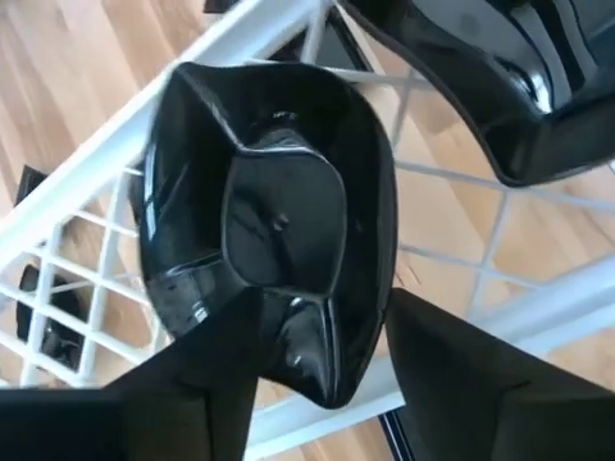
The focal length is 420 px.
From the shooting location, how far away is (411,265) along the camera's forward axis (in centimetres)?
27.0

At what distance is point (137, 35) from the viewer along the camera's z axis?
340mm

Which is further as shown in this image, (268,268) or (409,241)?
(409,241)

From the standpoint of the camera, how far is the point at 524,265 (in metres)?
0.25

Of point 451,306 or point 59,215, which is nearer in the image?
point 59,215

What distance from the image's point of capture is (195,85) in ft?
0.39

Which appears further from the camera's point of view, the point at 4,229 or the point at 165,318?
the point at 4,229

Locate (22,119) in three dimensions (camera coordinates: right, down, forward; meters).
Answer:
(-0.281, -0.109, 0.392)

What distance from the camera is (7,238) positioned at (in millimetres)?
186

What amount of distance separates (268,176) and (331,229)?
2.3 centimetres

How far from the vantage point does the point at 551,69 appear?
0.09 meters

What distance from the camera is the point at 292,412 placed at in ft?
0.45

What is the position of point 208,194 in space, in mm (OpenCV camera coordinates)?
(-29, -10, 119)

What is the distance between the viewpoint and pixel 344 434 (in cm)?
28.8

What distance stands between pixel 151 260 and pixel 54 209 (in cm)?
8.8

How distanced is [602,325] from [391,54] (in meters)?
0.21

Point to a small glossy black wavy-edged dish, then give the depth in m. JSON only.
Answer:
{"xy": [264, 277], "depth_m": 0.110}

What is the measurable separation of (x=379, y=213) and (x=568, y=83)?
0.05 meters
